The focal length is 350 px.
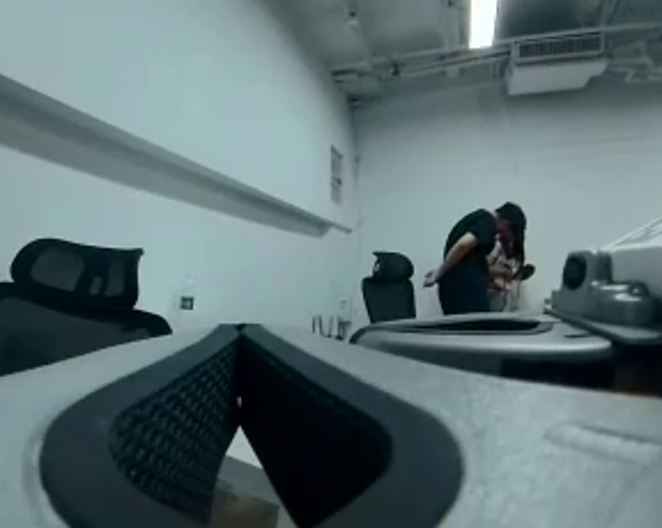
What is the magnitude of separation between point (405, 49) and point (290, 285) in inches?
111.88

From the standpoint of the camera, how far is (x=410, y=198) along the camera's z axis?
4297mm

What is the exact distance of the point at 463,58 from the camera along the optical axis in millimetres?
3397

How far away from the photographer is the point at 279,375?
0.10 metres

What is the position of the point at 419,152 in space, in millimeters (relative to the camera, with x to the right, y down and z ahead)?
(1144, -1335, 4231)

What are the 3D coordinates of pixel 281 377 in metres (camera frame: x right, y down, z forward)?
(-0.013, 0.031, 0.097)

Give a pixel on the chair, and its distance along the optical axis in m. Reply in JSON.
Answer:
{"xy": [51, 306], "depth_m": 0.672}

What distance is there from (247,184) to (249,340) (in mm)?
1893

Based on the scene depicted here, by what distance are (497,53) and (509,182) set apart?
1.49 meters

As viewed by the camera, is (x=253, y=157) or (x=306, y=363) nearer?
(x=306, y=363)

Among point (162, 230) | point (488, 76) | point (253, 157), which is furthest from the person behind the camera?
point (488, 76)

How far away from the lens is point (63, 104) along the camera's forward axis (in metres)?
0.76

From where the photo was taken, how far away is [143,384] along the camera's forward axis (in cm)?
7.2

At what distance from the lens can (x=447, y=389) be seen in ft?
0.25

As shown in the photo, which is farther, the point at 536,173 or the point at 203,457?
the point at 536,173

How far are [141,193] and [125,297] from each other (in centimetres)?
78.1

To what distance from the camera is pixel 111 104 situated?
36.98 inches

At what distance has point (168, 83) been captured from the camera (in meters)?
1.20
